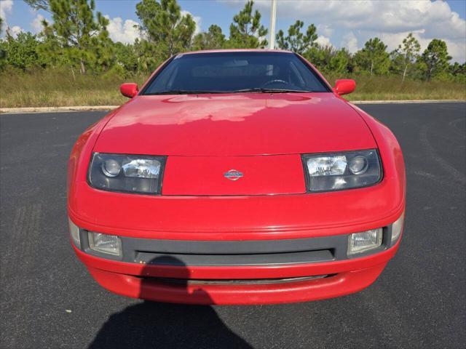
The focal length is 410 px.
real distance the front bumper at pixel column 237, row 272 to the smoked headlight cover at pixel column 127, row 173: 0.73m
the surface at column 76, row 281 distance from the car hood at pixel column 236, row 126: 1.41m
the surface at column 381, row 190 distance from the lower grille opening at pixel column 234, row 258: 0.79m
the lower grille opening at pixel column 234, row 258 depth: 1.93m
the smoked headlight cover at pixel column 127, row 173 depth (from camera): 2.07m
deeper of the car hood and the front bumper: The car hood
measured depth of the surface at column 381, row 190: 2.02m
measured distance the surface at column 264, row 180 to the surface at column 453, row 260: 1.69m
